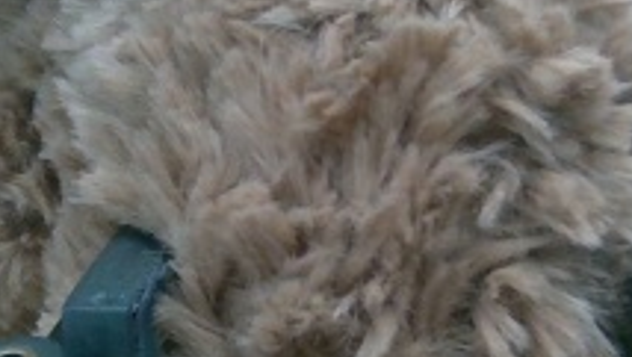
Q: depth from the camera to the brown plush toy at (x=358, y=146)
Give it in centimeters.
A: 7.5 centimeters
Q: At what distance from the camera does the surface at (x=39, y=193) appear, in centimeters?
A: 10.1 centimeters
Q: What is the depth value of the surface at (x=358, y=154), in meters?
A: 0.075 meters
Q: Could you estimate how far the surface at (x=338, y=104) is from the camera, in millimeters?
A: 75 millimeters
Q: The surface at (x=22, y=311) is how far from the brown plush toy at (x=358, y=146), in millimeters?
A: 73 millimeters
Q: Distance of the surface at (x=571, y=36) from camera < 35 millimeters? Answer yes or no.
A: no
